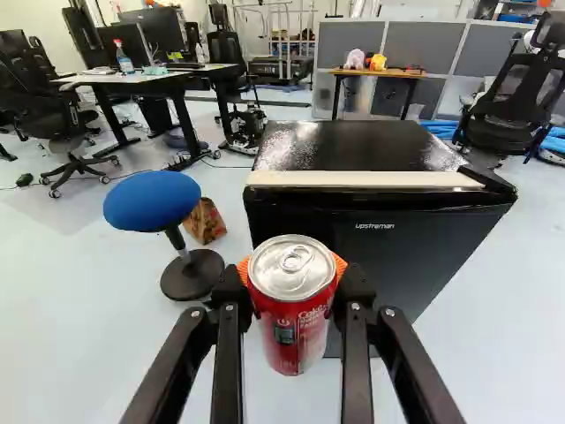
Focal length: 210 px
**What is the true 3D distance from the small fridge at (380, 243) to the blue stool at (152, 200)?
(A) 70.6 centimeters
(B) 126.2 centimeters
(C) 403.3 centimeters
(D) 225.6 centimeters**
A

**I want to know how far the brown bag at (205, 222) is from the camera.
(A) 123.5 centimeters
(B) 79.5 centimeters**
A

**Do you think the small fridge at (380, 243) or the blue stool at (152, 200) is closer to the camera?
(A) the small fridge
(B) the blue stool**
A

